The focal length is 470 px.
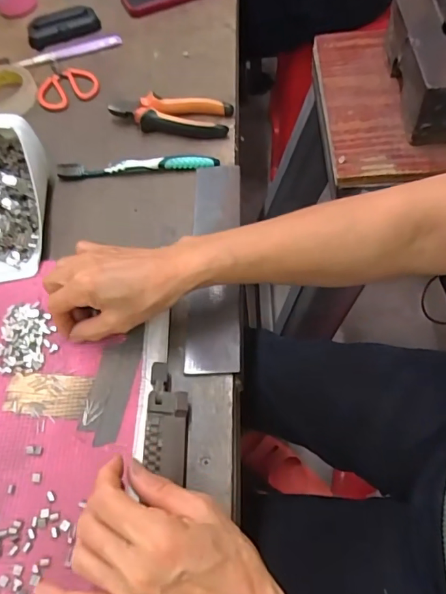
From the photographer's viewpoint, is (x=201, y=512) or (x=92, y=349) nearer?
(x=201, y=512)

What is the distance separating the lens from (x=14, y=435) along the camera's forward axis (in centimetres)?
38.8

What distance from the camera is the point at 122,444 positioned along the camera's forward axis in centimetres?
37.7

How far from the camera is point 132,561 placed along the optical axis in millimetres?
269

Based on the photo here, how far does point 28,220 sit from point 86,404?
211 millimetres

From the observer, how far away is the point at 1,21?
0.762m

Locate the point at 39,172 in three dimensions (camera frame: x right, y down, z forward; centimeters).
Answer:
(-19.5, -13.2, 49.5)

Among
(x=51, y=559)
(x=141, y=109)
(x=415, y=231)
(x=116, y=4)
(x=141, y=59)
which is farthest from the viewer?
(x=116, y=4)

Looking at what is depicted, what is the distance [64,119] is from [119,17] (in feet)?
0.765

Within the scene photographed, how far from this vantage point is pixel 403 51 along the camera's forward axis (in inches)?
22.31

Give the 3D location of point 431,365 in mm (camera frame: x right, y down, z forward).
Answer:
(242, 80, 541)

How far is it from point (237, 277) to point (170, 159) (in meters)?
0.212

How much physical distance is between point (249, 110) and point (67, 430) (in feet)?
5.295

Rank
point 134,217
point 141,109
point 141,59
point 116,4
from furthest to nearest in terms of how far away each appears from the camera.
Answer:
point 116,4 → point 141,59 → point 141,109 → point 134,217

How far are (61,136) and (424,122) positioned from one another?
0.454 metres

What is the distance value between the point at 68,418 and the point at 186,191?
0.269m

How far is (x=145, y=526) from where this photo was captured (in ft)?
0.893

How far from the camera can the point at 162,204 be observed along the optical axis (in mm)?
516

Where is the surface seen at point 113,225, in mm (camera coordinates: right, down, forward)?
(-121, -80, 515)

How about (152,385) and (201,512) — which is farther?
(152,385)

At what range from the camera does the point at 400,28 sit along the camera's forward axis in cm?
59.1

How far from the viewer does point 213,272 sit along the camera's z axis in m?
0.377

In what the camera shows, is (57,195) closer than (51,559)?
No
